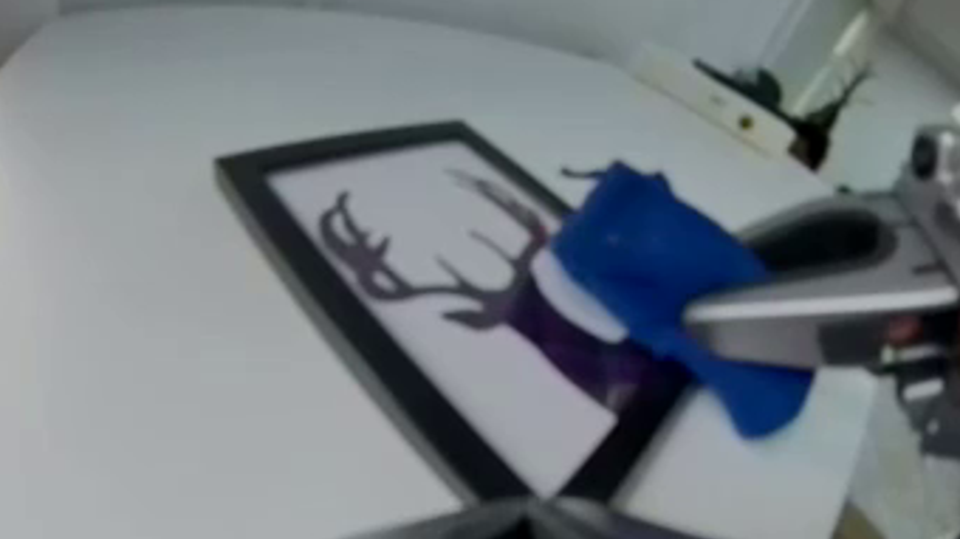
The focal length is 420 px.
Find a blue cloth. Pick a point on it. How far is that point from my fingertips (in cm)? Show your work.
Where the fingertips would meet: at (547, 488), depth ≈ 11.0 cm
Blue cloth: at (639, 249), depth ≈ 15.7 cm
Ahead = object depth - fingertip depth = 15.7 - 11.0 = 4.7 cm
Right of the fingertips ≈ 3.8 cm
Down from the fingertips ≈ -7.0 cm
Distance = sqrt(ahead^2 + right^2 + down^2) = sqrt(4.7^2 + 3.8^2 + (-7.0)^2) = 9.2 cm
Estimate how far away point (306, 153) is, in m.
0.184
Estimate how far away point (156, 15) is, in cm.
26.7
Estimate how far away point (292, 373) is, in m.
0.125
